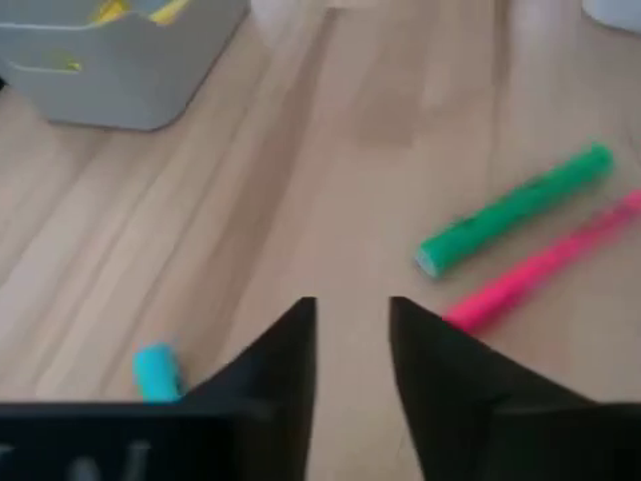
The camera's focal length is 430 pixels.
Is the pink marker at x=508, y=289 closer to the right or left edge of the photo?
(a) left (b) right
b

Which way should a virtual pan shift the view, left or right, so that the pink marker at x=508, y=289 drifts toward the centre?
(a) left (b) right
b

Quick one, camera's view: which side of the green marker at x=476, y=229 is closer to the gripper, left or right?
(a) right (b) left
b

